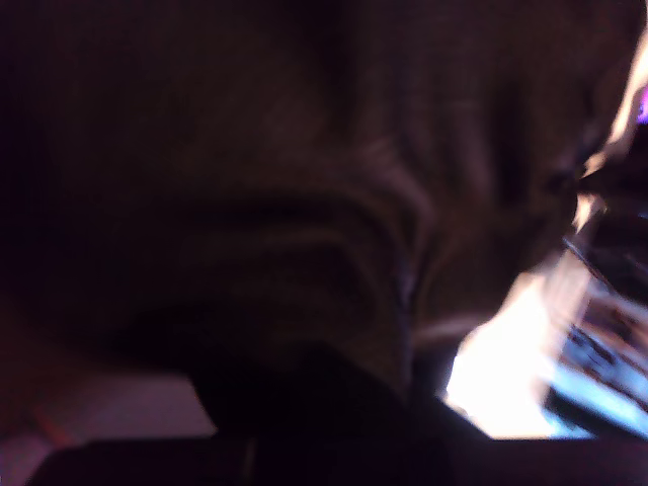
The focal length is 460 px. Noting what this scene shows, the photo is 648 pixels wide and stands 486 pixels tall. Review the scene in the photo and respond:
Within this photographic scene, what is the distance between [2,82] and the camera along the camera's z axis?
0.261 feet

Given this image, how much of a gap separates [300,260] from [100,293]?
0.053 m

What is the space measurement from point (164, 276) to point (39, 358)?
3.2cm

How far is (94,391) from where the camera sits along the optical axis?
0.114 m

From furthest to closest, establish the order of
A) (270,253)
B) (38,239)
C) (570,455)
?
(270,253), (38,239), (570,455)

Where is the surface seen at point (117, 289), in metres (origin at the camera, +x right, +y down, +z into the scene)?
(-0.051, 0.009, 0.109)

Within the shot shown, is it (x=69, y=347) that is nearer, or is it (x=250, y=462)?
(x=250, y=462)

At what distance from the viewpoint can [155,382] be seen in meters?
0.122

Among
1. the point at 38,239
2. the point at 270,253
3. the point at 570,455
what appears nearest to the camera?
the point at 570,455

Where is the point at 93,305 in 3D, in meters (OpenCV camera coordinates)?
(-0.056, 0.012, 0.106)

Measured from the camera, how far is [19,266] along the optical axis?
3.68 inches

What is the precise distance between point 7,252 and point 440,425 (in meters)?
0.090

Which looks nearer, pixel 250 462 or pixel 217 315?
pixel 250 462

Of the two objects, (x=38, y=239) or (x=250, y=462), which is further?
(x=38, y=239)

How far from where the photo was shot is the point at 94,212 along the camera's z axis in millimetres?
100

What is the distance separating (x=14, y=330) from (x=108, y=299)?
0.019 m

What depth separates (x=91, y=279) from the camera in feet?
0.342

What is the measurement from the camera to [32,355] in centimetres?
10.1

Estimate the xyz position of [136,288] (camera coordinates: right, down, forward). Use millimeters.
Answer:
(-48, 9, 112)

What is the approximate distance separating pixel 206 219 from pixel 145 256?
0.058 feet

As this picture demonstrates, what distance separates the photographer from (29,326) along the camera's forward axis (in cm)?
9.9

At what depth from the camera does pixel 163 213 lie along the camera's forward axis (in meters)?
0.111

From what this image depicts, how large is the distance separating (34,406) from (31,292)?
0.030 meters
